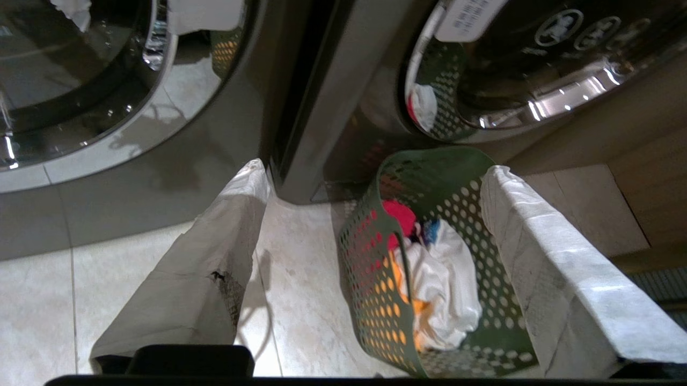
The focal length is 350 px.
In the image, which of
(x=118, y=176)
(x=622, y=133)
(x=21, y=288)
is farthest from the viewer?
(x=622, y=133)

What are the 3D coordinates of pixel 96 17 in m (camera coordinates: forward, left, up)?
(0.274, 0.191, 0.141)

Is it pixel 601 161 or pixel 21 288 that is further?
pixel 601 161

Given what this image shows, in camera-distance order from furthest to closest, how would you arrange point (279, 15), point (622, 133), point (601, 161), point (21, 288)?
point (601, 161), point (622, 133), point (21, 288), point (279, 15)

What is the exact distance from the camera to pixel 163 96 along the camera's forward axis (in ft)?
1.19

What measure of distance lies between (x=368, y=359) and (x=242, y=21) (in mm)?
685

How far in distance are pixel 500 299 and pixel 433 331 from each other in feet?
0.48

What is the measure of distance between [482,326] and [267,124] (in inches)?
22.49

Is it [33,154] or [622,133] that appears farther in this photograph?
[622,133]

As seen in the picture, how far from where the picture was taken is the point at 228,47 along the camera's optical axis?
338mm

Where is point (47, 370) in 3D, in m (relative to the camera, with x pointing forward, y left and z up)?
(0.590, 0.494, -0.291)

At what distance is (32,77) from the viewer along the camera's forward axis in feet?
0.99

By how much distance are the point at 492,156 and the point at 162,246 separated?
76.0 cm

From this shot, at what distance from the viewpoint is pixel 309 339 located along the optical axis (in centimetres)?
73.3

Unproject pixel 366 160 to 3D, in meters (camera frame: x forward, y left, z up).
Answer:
(0.656, -0.047, 0.070)

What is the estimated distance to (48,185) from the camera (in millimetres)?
438

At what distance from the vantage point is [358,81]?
1.438ft

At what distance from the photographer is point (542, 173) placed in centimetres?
113.4

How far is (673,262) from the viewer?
2.144 feet

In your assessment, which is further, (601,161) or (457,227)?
(601,161)

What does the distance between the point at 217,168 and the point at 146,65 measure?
0.25 m

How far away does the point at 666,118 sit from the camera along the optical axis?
0.90 metres

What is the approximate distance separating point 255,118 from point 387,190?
0.35m
